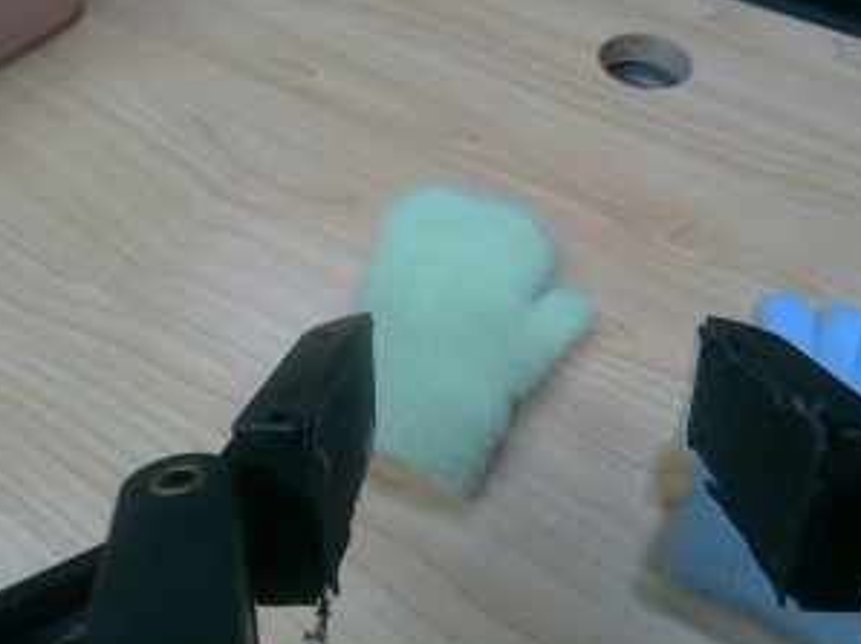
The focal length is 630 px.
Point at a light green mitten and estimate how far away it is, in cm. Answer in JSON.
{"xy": [481, 324], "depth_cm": 21.5}
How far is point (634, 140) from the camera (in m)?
0.298
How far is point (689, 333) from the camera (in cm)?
23.9
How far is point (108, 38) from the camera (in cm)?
33.4
